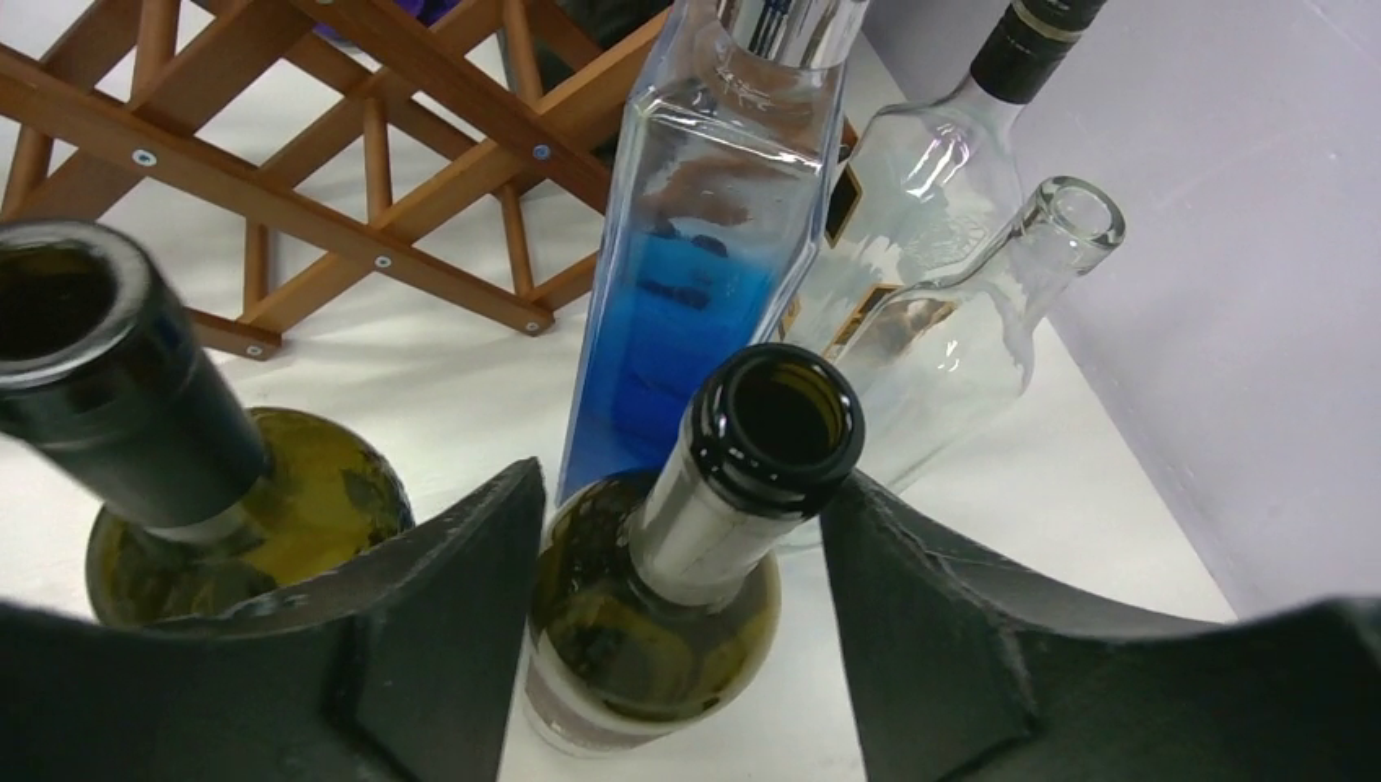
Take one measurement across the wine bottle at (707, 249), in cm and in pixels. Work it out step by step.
Actual size ~ 5.9 cm
Opposite edges: (605, 229), (804, 269)
Size in the image = sqrt((804 - 605)**2 + (269 - 229)**2) = 203 px
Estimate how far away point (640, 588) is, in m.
0.168
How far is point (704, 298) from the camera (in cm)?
21.6
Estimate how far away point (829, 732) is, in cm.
36.9
